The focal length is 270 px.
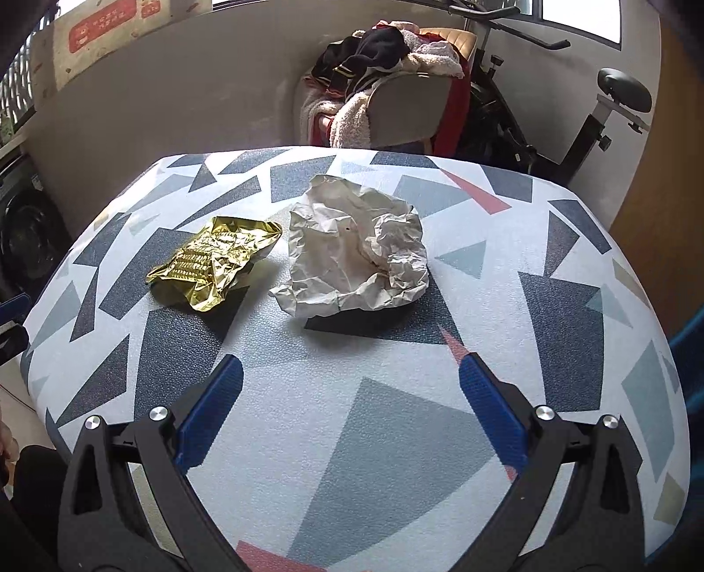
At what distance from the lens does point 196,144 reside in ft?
3.083

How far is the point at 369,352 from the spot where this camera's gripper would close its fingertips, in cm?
5.9

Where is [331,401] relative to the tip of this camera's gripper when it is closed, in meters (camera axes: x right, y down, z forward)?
(-0.014, 0.040, 0.033)

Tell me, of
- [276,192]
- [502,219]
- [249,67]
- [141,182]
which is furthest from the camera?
[249,67]

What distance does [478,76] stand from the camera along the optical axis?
762 millimetres

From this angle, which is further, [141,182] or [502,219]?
[141,182]

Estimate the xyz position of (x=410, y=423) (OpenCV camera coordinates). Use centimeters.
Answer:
(3.6, 8.8, 15.0)

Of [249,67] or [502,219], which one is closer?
[502,219]

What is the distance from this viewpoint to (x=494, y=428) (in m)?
0.075

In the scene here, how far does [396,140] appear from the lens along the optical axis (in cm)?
74.0

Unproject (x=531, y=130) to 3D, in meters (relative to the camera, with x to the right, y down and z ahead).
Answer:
(0.805, -0.685, 0.877)

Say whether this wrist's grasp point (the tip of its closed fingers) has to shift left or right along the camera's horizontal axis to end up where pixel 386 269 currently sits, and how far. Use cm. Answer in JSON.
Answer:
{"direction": "right", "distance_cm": 2.5}

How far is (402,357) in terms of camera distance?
0.182m

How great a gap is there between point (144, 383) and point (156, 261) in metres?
0.159

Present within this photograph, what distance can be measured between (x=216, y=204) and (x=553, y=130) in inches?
49.01

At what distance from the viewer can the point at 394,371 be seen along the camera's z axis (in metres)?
0.175

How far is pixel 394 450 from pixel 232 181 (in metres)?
0.414

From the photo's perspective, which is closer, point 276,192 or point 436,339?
point 436,339

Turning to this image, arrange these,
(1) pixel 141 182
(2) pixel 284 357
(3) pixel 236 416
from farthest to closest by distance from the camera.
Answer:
(1) pixel 141 182, (2) pixel 284 357, (3) pixel 236 416

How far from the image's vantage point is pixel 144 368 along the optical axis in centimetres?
17.4

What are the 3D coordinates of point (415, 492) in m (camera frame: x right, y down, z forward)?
(0.037, 0.122, 0.120)

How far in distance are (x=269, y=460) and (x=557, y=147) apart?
1.313 metres

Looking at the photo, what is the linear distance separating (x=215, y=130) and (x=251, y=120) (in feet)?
0.542

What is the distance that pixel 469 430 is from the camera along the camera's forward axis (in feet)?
0.467

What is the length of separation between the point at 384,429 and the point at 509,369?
0.329ft

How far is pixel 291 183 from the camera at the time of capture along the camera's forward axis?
1.175 ft

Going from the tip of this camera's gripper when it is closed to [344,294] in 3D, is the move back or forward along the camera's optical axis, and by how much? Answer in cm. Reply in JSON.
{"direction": "forward", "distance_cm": 5.3}
